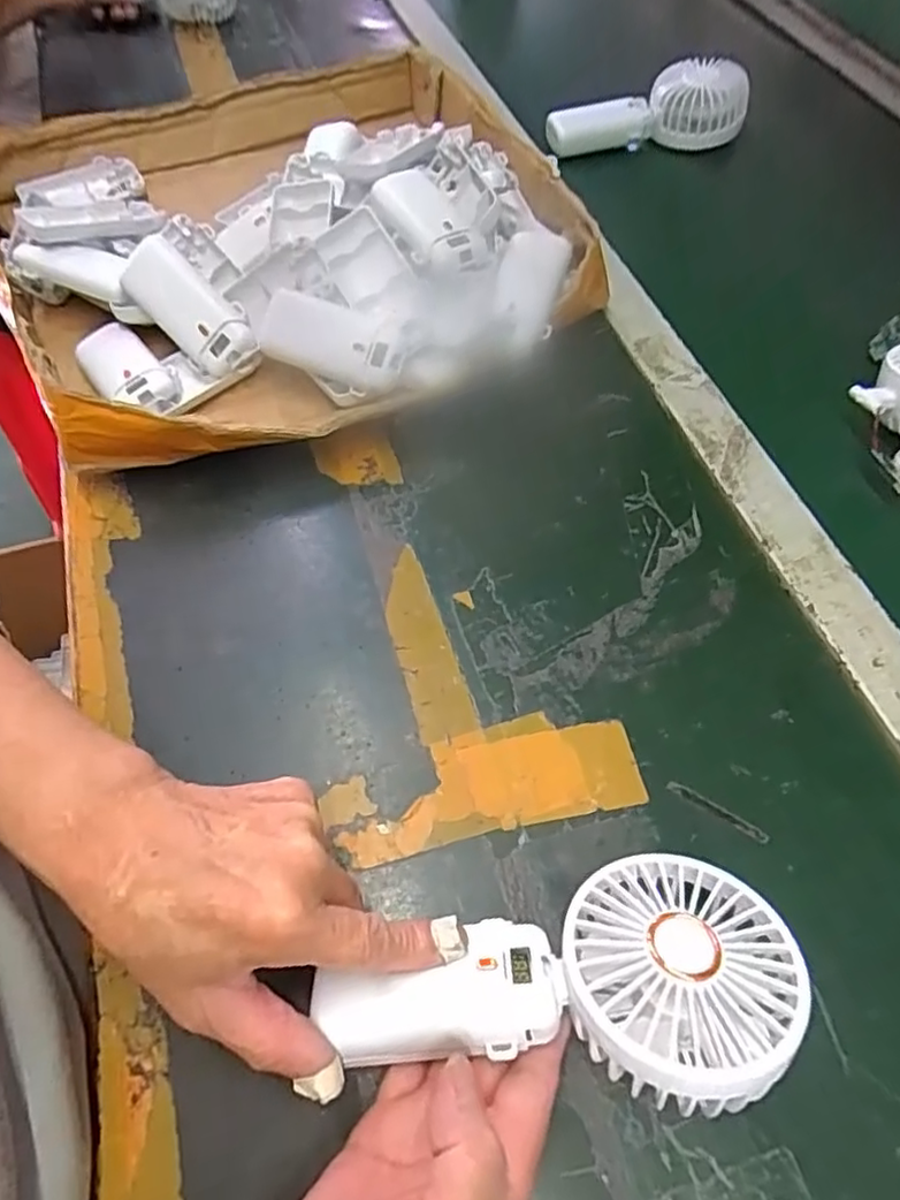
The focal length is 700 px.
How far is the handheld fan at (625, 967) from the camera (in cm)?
26.4
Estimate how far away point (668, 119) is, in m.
0.608
